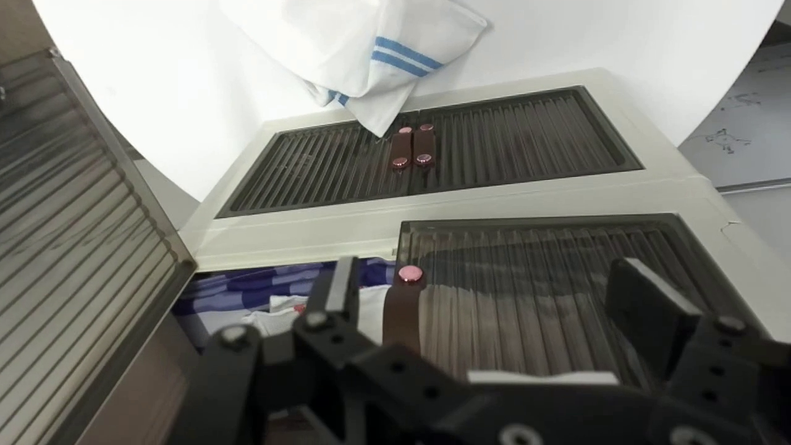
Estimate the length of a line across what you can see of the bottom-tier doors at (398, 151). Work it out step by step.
Actual span ≈ 39.1 cm
Edges: (250, 169), (613, 127)
Span in the image = √((613 − 250)² + (169 − 127)²) = 365 px
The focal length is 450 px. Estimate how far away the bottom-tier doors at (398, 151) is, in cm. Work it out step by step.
Distance = focal length × actual span ÷ span in the image = 450 × 39.1 ÷ 365 = 48.2 cm
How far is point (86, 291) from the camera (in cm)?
30.6
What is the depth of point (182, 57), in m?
0.624
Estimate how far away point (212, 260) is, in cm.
40.4
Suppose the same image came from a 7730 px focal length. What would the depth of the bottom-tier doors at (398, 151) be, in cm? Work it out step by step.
Distance = focal length × actual span ÷ span in the image = 7730 × 39.1 ÷ 365 = 828.1 cm
